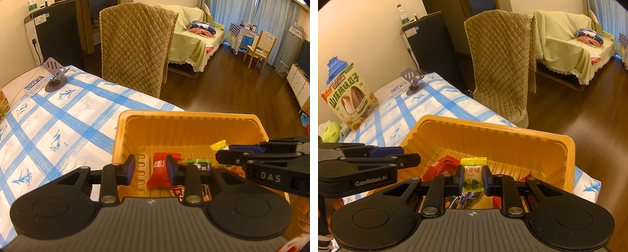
<question>I'd like the distance from the camera to the yellow candy packet at [473, 172]. In cm, please. Leave out the unit.</question>
<answer>13</answer>
<question>How much is the distance from the yellow candy packet at [473, 172] to the orange plastic tray at [492, 133]? In cm, please. Leave out the unit.</question>
<answer>10</answer>
<question>Report the depth value at the red packet at [442, 167]. In cm, please. Leave out the unit.</question>
<answer>24</answer>
